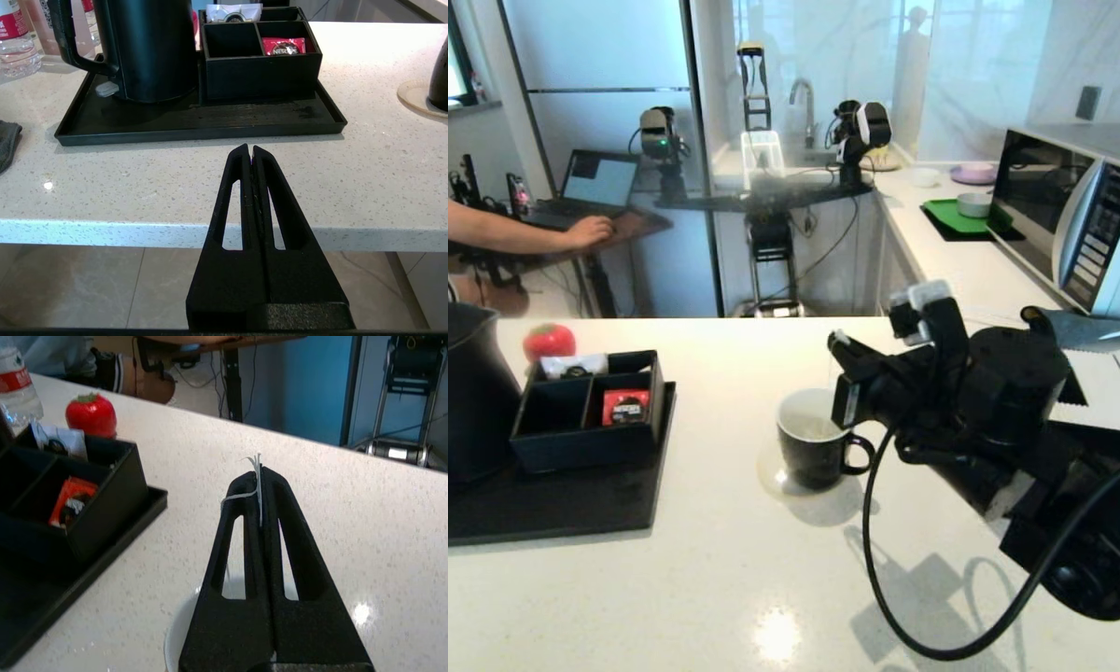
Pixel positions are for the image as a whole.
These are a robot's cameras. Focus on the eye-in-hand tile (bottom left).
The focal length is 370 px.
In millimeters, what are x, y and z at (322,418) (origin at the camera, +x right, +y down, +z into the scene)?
(449, -393, 1682)

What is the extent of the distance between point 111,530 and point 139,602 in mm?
87

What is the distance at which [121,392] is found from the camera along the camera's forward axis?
1362 mm

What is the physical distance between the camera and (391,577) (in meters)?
0.34

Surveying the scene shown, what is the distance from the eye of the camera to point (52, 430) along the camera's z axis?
0.43 meters

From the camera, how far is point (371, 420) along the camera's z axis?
1589mm

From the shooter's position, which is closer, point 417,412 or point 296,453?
point 296,453

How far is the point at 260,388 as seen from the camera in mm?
1791

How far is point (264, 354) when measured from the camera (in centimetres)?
168.1

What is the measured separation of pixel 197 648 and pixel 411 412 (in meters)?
1.41

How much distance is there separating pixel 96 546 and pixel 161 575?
0.07 metres

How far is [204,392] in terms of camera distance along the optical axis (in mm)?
1819

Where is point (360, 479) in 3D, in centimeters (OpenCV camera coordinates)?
(17.2, -3.1, 46.3)

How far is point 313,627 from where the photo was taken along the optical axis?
75 millimetres

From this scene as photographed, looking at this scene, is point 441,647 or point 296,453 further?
point 296,453

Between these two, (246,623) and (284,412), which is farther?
(284,412)

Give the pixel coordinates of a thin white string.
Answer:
[258,491]

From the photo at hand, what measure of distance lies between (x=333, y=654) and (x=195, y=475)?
1.439 ft
